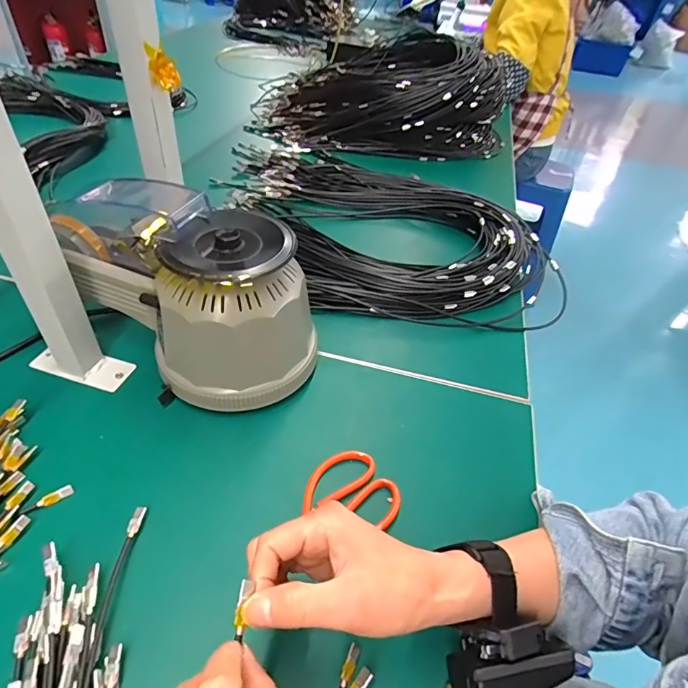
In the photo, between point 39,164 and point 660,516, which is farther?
point 39,164

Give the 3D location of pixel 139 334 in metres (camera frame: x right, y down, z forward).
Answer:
(-0.226, -0.011, 0.495)

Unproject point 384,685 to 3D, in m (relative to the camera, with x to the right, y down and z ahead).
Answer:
(0.026, 0.222, 0.292)

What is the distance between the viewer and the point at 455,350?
54.9cm

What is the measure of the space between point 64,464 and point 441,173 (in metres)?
0.887

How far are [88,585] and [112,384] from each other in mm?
195

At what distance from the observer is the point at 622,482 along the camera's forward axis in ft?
5.707

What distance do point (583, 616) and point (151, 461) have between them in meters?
0.343

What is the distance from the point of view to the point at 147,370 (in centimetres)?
46.0

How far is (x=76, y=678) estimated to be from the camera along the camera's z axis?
0.879ft

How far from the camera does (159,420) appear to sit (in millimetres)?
419

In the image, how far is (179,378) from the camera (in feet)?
1.382

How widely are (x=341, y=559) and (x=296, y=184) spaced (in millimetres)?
679

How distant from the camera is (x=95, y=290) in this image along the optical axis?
17.38 inches

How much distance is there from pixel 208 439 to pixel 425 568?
23.0 centimetres

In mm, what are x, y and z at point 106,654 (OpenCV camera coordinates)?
(-150, 196, 283)

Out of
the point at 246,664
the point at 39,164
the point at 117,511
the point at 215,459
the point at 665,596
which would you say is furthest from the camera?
the point at 39,164

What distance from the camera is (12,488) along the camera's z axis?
0.361 meters

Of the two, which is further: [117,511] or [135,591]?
[117,511]

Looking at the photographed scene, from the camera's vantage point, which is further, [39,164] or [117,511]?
[39,164]

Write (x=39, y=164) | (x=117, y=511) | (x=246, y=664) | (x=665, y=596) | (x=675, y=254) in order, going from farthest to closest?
(x=675, y=254), (x=39, y=164), (x=117, y=511), (x=665, y=596), (x=246, y=664)

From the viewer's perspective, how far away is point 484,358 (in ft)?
1.804

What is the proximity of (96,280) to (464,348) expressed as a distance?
40.8 centimetres
